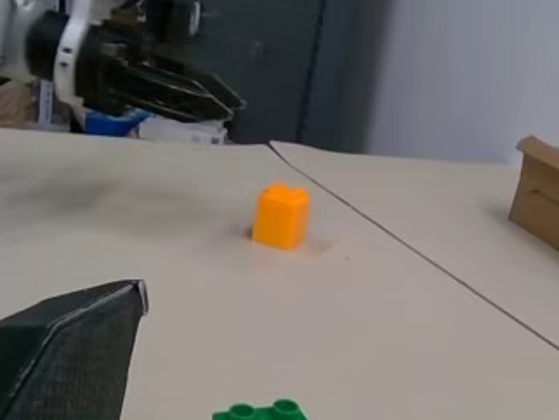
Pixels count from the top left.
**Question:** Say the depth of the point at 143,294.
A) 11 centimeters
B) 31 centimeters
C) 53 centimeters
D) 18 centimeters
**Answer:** A

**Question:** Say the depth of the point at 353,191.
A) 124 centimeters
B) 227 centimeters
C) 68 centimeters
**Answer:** C

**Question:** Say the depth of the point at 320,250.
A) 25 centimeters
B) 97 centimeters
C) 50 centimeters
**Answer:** C

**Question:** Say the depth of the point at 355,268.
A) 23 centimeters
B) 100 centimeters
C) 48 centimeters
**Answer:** C

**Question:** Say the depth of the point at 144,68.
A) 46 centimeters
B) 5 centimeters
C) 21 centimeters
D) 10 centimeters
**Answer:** A

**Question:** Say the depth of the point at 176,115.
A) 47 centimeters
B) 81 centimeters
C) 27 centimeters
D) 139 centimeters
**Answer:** A

